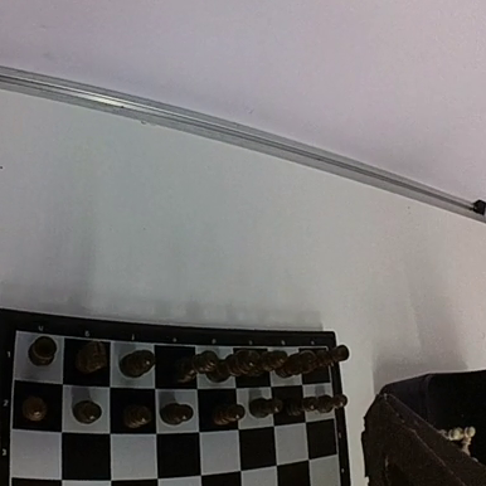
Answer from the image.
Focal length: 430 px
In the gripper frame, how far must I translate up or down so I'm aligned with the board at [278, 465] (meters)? down 0.207
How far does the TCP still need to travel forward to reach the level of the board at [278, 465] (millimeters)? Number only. 109
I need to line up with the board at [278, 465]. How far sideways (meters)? right 0.073
